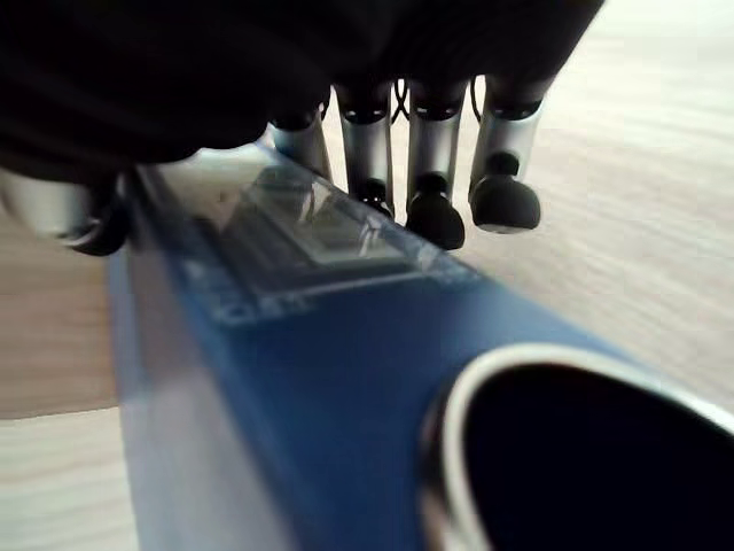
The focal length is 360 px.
For this photo, is pixel (412,222) or pixel (487,293) closer to the camera? Tell me briefly.
Should be pixel (487,293).
Can you tell how far pixel (322,184) is from the camera? Tell me briefly.
106 millimeters or so.
Along the viewing direction, how far away is pixel (54,152)? Tell me briefly.
Depth: 64 millimeters.
Who's closer to the camera, pixel (703,410) or pixel (135,186)? Tell me briefly.
pixel (703,410)
How much distance separates the camera from pixel (474,336)? Tell me briefly.
Depth: 63 millimeters.
What's the as-the-crow-flies distance from pixel (487,293) to pixel (412,222)? Tell me briefly.
Around 69 millimeters, point to point.
how far is it pixel (703,410) to pixel (322,184)
Tell me briefly.
I get 99 millimeters.
Find the real distance, not the image one, between pixel (474,336) and pixel (135,186). Tell me briefly.
roughly 89 millimeters
